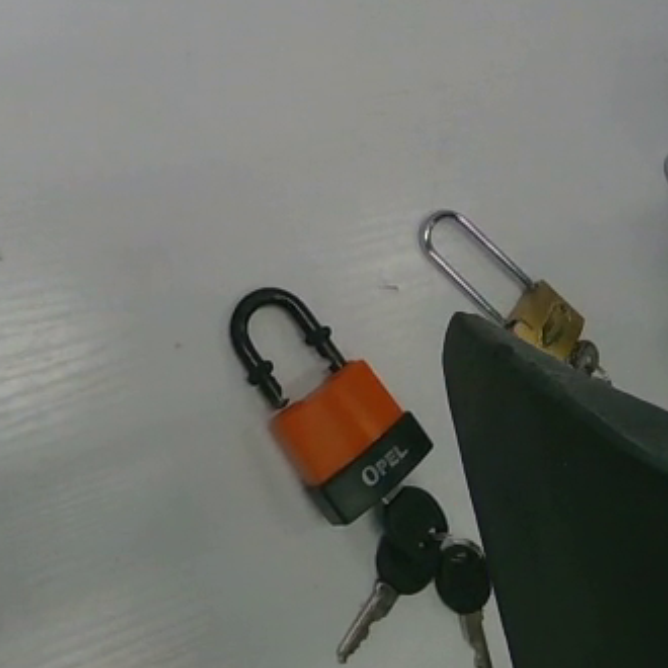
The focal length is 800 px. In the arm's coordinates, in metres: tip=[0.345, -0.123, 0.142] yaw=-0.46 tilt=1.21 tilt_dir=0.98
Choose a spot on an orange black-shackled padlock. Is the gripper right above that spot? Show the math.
Orange black-shackled padlock: at (345, 434)
Spot straight below the gripper: (100, 393)
Offset right in the picture ≈ 0.082 m
Offset up in the picture ≈ -0.013 m
Picture right, in the arm's axes = (cos(yaw), sin(yaw)) = (cos(-0.46), sin(-0.46)) = (0.896, -0.444)
Picture up, in the arm's axes = (-sin(yaw), cos(yaw)) = (0.444, 0.896)
Move = offset right × picture right + offset up × picture up = 0.082 × (0.896, -0.444) + (-0.013) × (0.444, 0.896) = (0.068, -0.048) m
New position = tip + move = (0.345, -0.123) + (0.068, -0.048) = (0.413, -0.171) m
Length of the move = √(0.068² + (-0.048)²) = 0.083 m
Lined up (within 0.02 m)? 0.083 ≥ 0.02, so no
